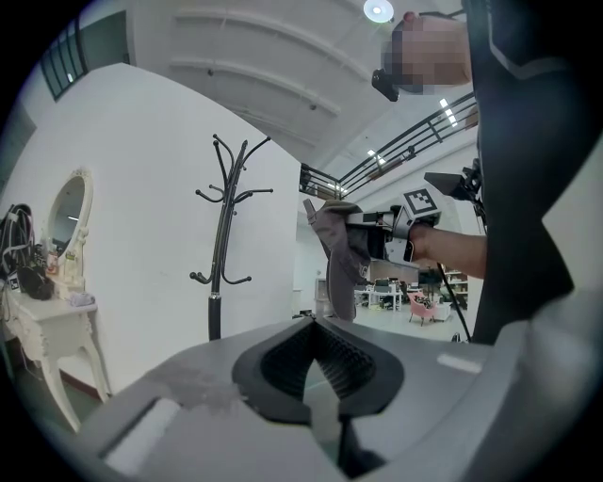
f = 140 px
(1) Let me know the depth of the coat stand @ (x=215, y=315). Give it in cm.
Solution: about 45.9 cm
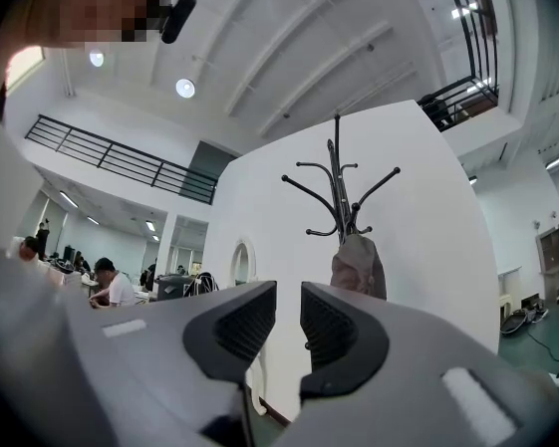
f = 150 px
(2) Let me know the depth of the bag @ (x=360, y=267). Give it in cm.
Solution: about 26.6 cm
